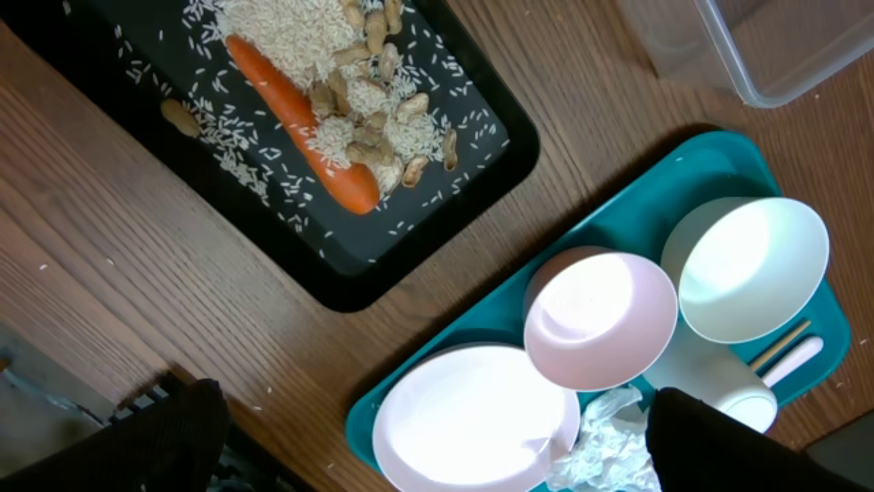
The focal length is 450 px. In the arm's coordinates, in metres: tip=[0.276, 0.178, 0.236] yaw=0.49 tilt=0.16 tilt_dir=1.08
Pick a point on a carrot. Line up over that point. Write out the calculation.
Carrot: pixel (350, 183)
Spot straight below the gripper: (393, 176)
Error right in the picture ~ -0.028 m
Error up in the picture ~ 0.000 m
Picture right, in the arm's axes = (cos(yaw), sin(yaw)) = (cos(0.49), sin(0.49)) = (0.882, 0.471)
Picture up, in the arm's axes = (-sin(yaw), cos(yaw)) = (-0.471, 0.882)
Move = error right * picture right + error up * picture up = -0.028 * (0.882, 0.471) + 0.000 * (-0.471, 0.882) = (-0.025, -0.013) m
Goal = tip + move = (0.276, 0.178) + (-0.025, -0.013) = (0.251, 0.165) m
Distance to move = sqrt((-0.025)**2 + (-0.013)**2) = 0.028 m
Lined up before the move (within 0.02 m)? 0.028 >= 0.02, so no
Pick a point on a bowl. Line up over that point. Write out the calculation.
Bowl: pixel (598, 294)
Spot straight below the gripper: (393, 176)
Error right in the picture ~ 0.169 m
Error up in the picture ~ -0.104 m
Picture right, in the arm's axes = (cos(yaw), sin(yaw)) = (cos(0.49), sin(0.49)) = (0.882, 0.471)
Picture up, in the arm's axes = (-sin(yaw), cos(yaw)) = (-0.471, 0.882)
Move = error right * picture right + error up * picture up = 0.169 * (0.882, 0.471) + (-0.104) * (-0.471, 0.882) = (0.198, -0.012) m
Goal = tip + move = (0.276, 0.178) + (0.198, -0.012) = (0.474, 0.166) m
Distance to move = sqrt(0.198**2 + (-0.012)**2) = 0.198 m
Lined up before the move (within 0.02 m)? 0.198 >= 0.02, so no
